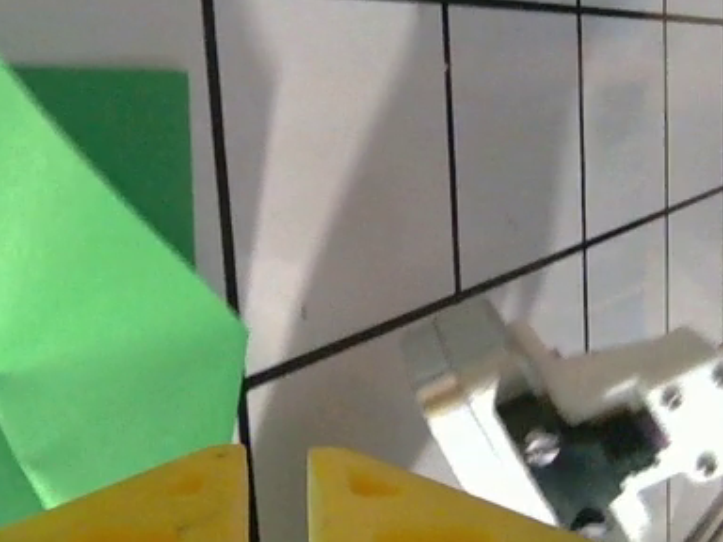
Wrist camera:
Prompt: How far is the spot at pixel (224, 334) from where the picture was taken? Use a full sentence.
Response: Relative to the camera, the spot at pixel (224, 334) sits at a depth of 15.2 cm.

Prompt: How far is the spot at pixel (292, 337) from me, looking through this camera? Use a full sentence.
Response: The camera is separated from the spot at pixel (292, 337) by 20.2 cm.

Prompt: Depth comparison between the spot at pixel (546, 198) and the spot at pixel (563, 520): which is farther? Use a full sentence.
Response: Of the spot at pixel (546, 198) and the spot at pixel (563, 520), the one with the larger depth is the spot at pixel (546, 198).

Prompt: how far away is the spot at pixel (546, 198) from the spot at pixel (224, 334)
Use a full sentence.
Response: The real-world distance between the spot at pixel (224, 334) and the spot at pixel (546, 198) is approximately 19.0 cm.

Prompt: Which one is closer to the lens, the spot at pixel (177, 334) or the spot at pixel (198, 527), in this image? Use a full sentence.
Response: In the depth comparison of the spot at pixel (177, 334) and the spot at pixel (198, 527), the closer one is the spot at pixel (198, 527).

Prompt: what depth is the spot at pixel (198, 157) at
Use a full sentence.
Response: Looking through the camera, the spot at pixel (198, 157) is about 17.1 cm away.

